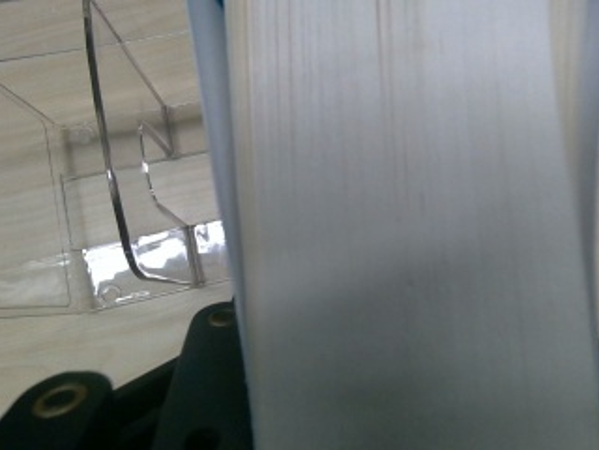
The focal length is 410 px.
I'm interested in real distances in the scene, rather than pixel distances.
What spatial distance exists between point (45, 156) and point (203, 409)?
1.049ft

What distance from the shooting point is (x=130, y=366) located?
29.3cm

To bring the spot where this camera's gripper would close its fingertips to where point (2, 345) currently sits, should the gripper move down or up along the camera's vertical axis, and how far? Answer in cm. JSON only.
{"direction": "down", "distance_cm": 7.6}

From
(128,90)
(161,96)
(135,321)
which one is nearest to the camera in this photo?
(128,90)

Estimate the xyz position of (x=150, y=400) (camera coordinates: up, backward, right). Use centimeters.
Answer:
(-3.2, -7.6, -2.7)

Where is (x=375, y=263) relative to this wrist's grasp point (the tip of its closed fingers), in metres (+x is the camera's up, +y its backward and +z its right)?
(0.002, 0.054, -0.006)

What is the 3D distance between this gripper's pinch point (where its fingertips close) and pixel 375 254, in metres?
0.054

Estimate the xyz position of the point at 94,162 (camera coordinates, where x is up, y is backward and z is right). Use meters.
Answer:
(0.048, -0.319, -0.155)

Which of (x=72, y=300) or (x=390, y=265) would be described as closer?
(x=390, y=265)

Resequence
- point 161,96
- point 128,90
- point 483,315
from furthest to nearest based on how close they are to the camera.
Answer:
point 161,96
point 128,90
point 483,315

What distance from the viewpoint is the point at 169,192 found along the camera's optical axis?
31.5cm

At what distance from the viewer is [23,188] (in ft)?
1.027

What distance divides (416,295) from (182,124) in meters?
0.300

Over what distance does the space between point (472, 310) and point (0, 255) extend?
34.4 centimetres

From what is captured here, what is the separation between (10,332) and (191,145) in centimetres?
18.3

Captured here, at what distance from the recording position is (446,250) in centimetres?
5.8

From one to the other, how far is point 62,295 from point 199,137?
0.151 m

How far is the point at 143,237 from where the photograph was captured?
20.6 cm

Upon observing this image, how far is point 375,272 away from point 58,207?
0.316 meters

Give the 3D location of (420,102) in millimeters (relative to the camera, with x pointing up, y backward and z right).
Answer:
(18, -59, 18)

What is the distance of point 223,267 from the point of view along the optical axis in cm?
30.6

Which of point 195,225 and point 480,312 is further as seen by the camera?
point 195,225

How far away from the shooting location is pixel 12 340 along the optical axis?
29.5 centimetres

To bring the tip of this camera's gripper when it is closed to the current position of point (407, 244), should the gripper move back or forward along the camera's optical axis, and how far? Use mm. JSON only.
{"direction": "back", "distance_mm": 54}

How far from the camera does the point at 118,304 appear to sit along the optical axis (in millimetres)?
300

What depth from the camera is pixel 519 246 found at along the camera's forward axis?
57mm

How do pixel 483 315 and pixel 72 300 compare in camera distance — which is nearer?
pixel 483 315
